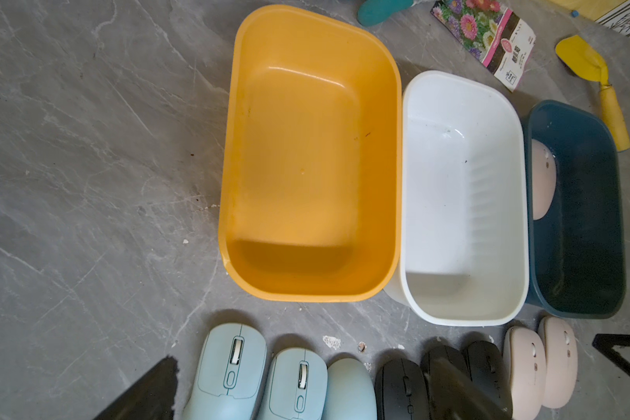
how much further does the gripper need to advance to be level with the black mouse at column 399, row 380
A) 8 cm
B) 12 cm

B

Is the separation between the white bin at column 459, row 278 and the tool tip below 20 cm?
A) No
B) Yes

A

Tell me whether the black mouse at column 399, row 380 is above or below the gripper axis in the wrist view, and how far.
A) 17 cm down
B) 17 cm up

A

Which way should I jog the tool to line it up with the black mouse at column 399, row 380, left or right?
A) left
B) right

B

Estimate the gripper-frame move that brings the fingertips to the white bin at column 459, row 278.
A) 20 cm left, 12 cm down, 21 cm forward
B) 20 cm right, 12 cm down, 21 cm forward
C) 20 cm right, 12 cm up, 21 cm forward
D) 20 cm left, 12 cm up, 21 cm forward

B

